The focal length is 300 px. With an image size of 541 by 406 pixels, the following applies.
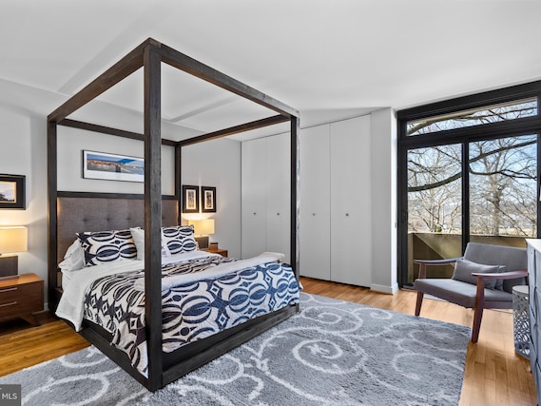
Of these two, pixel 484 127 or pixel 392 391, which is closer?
pixel 392 391

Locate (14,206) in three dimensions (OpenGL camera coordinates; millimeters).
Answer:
(-2600, -38, -2969)

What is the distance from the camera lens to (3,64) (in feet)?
8.70

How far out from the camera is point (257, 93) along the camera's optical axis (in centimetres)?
277

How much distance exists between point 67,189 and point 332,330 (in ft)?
10.7

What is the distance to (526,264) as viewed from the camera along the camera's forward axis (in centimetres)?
296

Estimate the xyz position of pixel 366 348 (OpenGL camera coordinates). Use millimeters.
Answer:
(782, -1191, -2502)

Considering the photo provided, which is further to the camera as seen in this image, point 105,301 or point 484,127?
point 484,127

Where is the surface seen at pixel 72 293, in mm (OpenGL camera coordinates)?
(-1809, -825, -2690)

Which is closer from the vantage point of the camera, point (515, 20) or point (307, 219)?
point (515, 20)

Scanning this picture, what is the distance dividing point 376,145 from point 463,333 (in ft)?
8.09

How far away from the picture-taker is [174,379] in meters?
2.00

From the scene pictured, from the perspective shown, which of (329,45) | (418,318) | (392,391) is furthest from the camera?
(418,318)

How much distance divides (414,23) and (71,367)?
3546 millimetres

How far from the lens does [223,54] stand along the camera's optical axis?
2631 millimetres

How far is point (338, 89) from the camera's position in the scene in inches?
137

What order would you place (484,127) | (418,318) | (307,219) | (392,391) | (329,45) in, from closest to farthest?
(392,391) < (329,45) < (418,318) < (484,127) < (307,219)

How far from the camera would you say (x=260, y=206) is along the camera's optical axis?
5.62 meters

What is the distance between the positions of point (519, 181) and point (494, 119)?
78cm

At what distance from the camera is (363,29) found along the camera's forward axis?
2.32 meters

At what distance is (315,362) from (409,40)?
2.64m

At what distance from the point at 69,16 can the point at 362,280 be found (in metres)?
4.35

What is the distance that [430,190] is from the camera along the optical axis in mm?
4186
